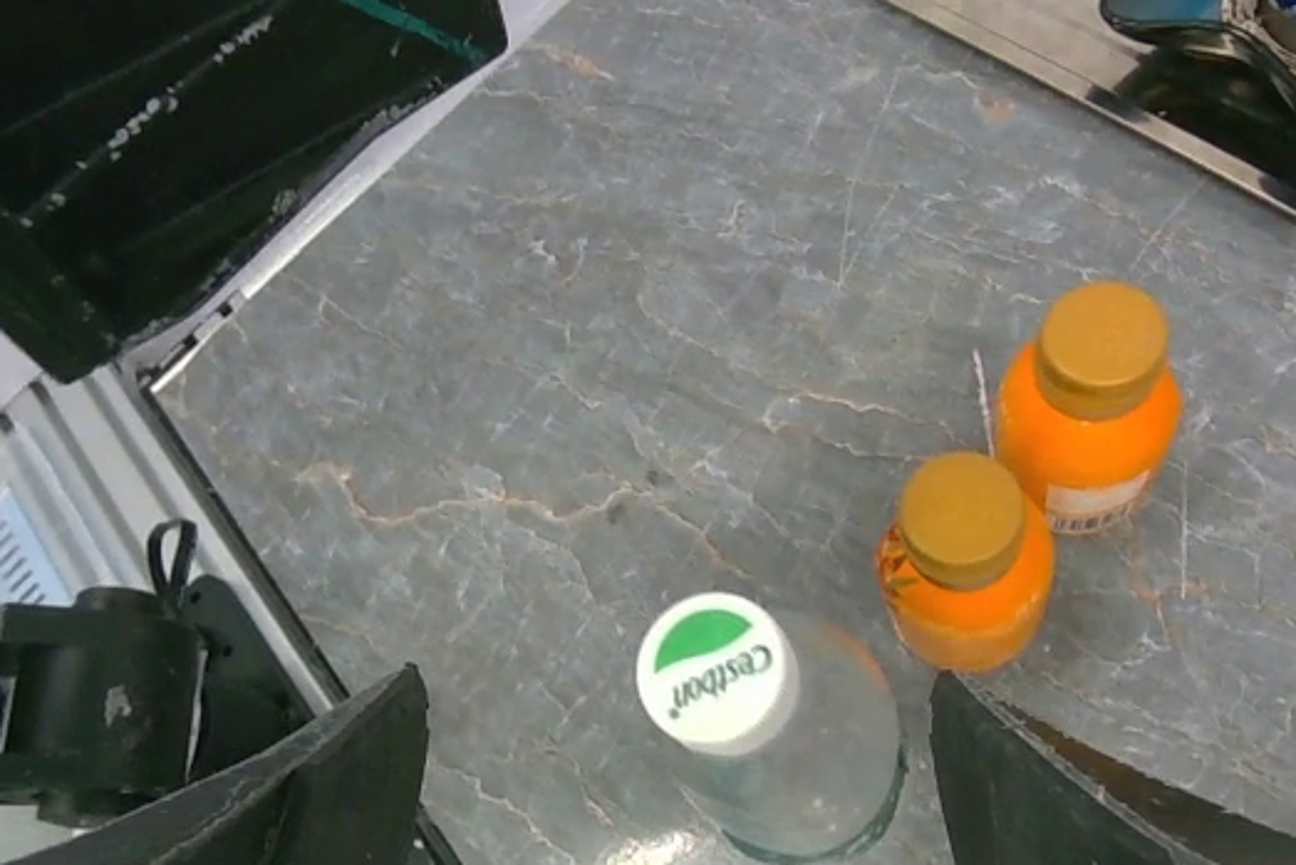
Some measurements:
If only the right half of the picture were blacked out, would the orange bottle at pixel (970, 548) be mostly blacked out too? yes
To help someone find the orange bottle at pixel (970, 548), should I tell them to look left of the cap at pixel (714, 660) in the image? no
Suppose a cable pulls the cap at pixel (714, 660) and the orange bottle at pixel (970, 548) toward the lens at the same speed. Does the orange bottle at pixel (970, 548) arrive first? no
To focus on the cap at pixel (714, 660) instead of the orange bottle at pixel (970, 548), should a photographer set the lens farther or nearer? nearer
